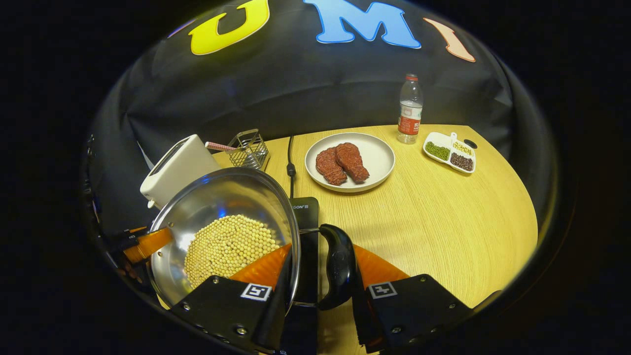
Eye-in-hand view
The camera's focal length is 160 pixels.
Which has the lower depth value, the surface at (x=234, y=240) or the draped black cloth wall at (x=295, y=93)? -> The surface at (x=234, y=240) is nearer the lens.
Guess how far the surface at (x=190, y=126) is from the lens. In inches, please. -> 16.7 inches or so.
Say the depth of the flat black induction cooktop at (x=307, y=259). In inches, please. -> Estimated at 6.4 inches.
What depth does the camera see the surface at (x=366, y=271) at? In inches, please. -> Estimated at 3.3 inches.
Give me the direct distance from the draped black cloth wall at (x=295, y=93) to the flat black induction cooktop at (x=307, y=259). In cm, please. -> Roughly 48.3 centimetres.
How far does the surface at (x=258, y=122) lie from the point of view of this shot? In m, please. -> 0.483 metres, roughly.
